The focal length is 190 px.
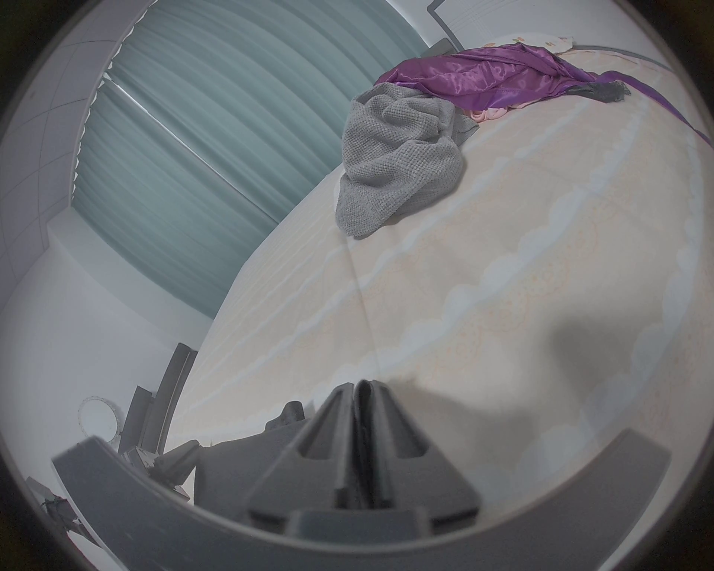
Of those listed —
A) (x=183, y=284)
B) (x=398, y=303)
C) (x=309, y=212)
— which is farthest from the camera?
(x=183, y=284)

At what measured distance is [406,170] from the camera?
14.1 cm

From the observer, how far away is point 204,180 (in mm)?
1127

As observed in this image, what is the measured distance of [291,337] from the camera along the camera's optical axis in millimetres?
196

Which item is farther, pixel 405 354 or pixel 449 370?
pixel 405 354

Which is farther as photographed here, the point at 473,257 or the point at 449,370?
the point at 473,257

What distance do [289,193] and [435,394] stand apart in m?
1.534

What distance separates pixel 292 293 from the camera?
10.32 inches

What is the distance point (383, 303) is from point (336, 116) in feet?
4.684

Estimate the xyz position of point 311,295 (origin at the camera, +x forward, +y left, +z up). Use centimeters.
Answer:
(21.8, 5.2, -1.1)

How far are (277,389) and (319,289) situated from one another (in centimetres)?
11.1

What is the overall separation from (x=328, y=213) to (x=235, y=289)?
689 mm

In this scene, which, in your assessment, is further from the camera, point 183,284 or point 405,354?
point 183,284

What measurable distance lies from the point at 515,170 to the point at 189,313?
2817mm

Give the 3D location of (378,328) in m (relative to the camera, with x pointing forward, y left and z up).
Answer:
(0.125, -0.014, -0.028)

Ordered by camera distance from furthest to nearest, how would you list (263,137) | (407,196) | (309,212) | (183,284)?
(183,284) > (263,137) > (309,212) > (407,196)

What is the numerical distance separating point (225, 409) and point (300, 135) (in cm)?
146.6

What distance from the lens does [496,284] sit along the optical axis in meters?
0.086

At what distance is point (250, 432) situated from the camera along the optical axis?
149 millimetres

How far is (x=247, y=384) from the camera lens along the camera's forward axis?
20.7cm

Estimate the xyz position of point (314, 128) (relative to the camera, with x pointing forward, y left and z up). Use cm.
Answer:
(104.3, 28.2, 104.1)

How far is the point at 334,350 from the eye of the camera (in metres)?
0.140

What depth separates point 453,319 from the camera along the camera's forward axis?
0.093 m
